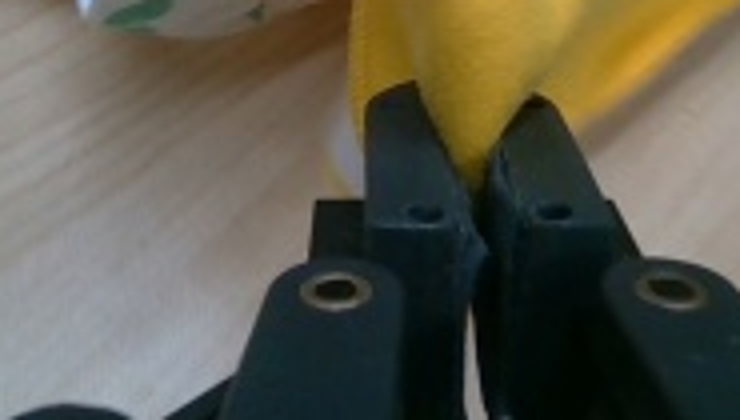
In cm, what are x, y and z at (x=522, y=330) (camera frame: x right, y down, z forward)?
(1.4, 1.1, 8.3)

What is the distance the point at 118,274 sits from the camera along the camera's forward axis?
0.172 m

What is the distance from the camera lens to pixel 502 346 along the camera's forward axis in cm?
8.4

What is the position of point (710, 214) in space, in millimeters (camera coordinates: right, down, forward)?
(80, 1, 205)

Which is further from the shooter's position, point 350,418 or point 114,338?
point 114,338

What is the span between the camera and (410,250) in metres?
0.080

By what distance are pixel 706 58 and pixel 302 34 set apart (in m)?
0.107

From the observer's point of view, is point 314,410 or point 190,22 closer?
point 314,410

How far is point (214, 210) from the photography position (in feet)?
0.594

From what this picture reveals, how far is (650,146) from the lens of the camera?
0.688 feet

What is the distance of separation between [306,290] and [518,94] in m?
0.037

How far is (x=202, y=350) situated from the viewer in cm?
16.9

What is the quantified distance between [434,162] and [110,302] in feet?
0.326

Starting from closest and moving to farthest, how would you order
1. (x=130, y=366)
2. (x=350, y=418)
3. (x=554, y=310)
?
(x=350, y=418)
(x=554, y=310)
(x=130, y=366)

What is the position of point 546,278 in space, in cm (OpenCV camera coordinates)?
(1.6, 0.6, 8.0)

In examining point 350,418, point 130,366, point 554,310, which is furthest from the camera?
point 130,366

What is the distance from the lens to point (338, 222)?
3.60 inches

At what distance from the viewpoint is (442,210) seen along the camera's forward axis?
0.082 meters

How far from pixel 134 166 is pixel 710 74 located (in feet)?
0.480

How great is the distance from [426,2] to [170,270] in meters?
0.098

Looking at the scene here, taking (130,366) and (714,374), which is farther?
(130,366)

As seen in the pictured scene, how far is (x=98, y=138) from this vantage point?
18.3 cm
